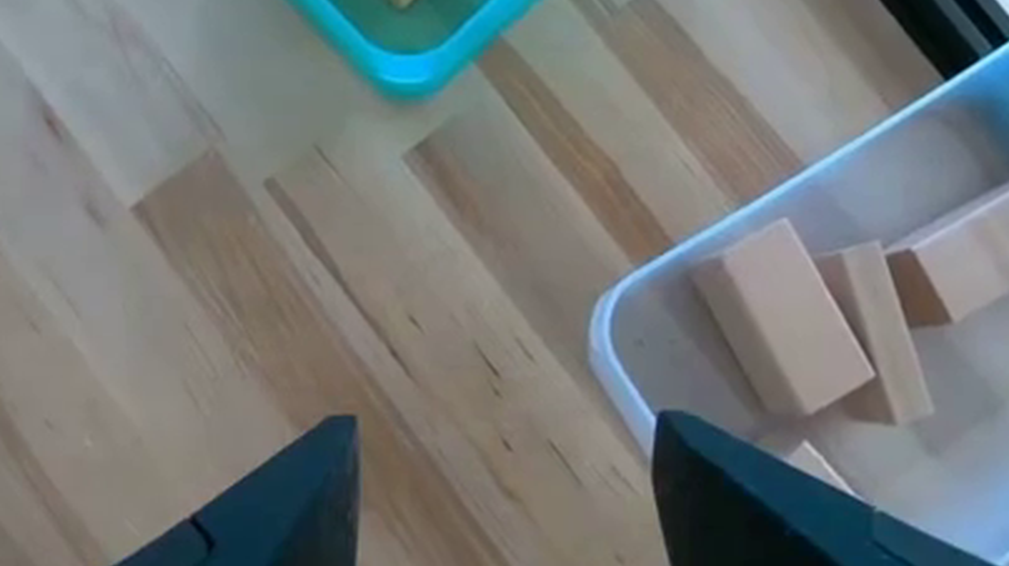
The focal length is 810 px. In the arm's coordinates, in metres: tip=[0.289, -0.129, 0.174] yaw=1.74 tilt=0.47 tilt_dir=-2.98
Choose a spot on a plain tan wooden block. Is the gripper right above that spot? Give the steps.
Plain tan wooden block: at (1000, 241)
Spot straight below the gripper: (465, 415)
Gap right in the picture ≈ 0.180 m
Gap up in the picture ≈ 0.060 m
Picture right, in the arm's axes = (cos(yaw), sin(yaw)) = (cos(1.74), sin(1.74)) = (-0.168, 0.986)
Picture up, in the arm's axes = (-sin(yaw), cos(yaw)) = (-0.986, -0.168)
Move = gap right × picture right + gap up × picture up = 0.180 × (-0.168, 0.986) + 0.060 × (-0.986, -0.168) = (-0.089, 0.167) m
Target = tip + move = (0.289, -0.129) + (-0.089, 0.167) = (0.200, 0.038) m
Length of the move = √((-0.089)² + 0.167²) = 0.189 m
Lined up (within 0.02 m)? 0.189 ≥ 0.02, so no
